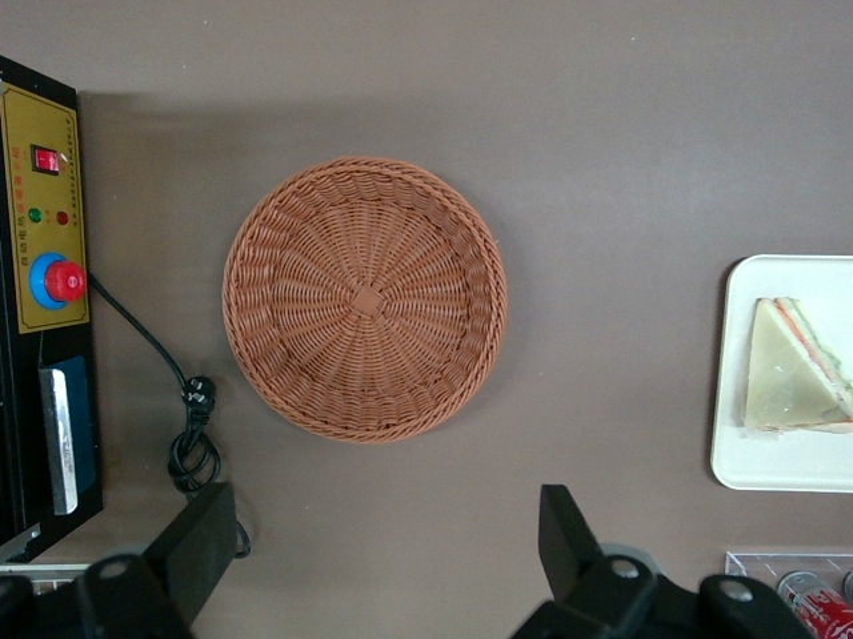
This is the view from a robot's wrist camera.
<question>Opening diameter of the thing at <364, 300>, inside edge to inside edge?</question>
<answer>27.5 cm</answer>
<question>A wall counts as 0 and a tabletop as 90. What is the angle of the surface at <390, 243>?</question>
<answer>88 degrees</answer>
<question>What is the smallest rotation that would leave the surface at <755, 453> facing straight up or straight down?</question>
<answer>0 degrees</answer>
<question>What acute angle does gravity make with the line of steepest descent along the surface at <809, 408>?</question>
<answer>37 degrees</answer>
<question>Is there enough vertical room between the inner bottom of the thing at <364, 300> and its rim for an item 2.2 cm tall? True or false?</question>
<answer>True</answer>
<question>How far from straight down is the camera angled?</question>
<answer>8 degrees</answer>
